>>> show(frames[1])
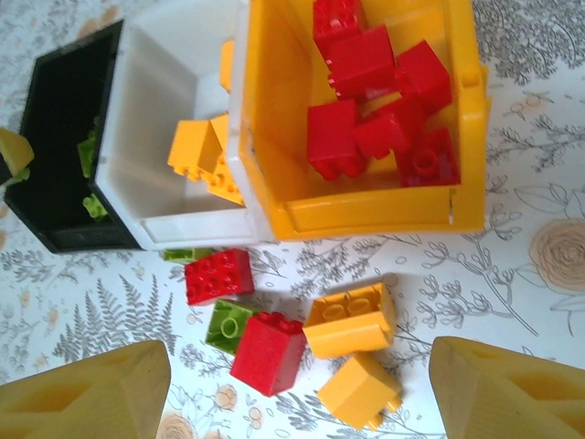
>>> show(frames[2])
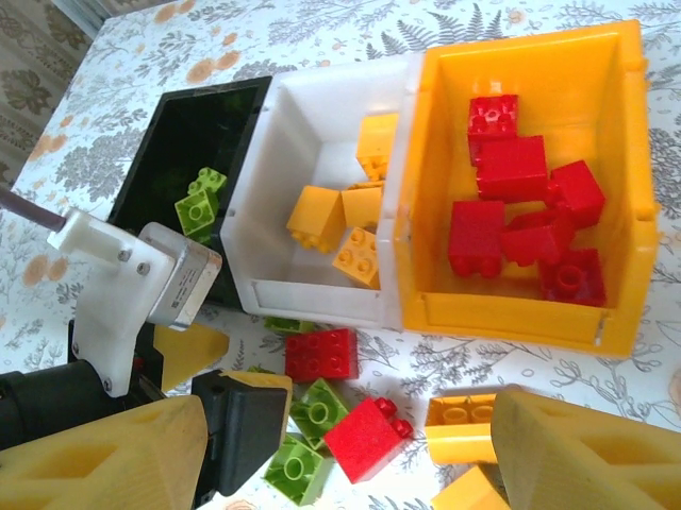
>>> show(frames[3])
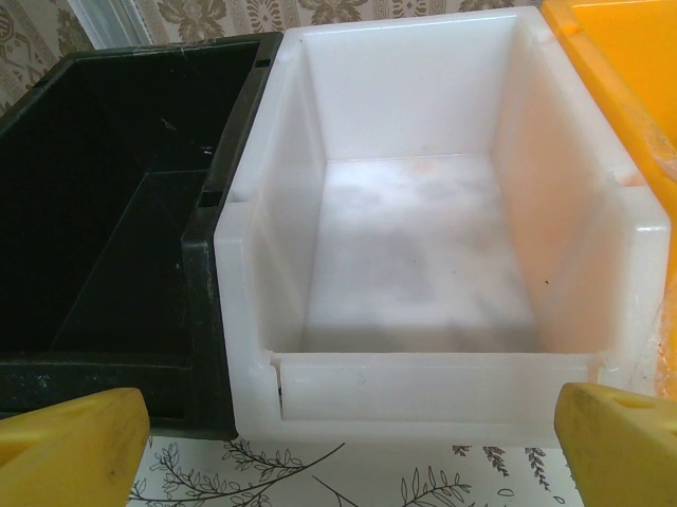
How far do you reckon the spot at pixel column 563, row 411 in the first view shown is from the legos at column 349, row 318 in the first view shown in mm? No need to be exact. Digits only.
137
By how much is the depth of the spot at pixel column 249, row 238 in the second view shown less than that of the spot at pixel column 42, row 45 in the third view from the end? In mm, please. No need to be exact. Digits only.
212
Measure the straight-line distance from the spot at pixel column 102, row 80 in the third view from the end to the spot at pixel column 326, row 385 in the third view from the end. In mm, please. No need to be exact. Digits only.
344
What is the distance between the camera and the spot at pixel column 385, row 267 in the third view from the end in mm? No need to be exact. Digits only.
228
